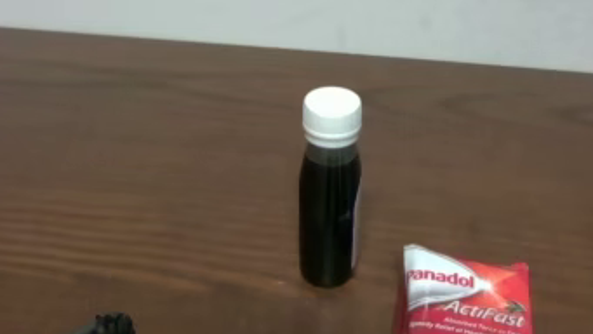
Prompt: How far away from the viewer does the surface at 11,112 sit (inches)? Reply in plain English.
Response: The surface at 11,112 appears at a camera distance of 20.0 in.

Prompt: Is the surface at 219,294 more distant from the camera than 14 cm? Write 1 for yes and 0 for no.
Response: 1

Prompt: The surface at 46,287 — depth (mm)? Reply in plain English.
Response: The surface at 46,287 is at a depth of 342 mm.

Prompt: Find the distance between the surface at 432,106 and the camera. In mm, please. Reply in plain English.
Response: The surface at 432,106 appears at a camera distance of 505 mm.

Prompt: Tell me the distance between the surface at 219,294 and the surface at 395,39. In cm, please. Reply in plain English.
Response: A straight line from the surface at 219,294 to the surface at 395,39 would be 34.9 cm long.

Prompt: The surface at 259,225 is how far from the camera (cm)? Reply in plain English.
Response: Seen from the camera, the surface at 259,225 lies at a depth of 38.0 cm.

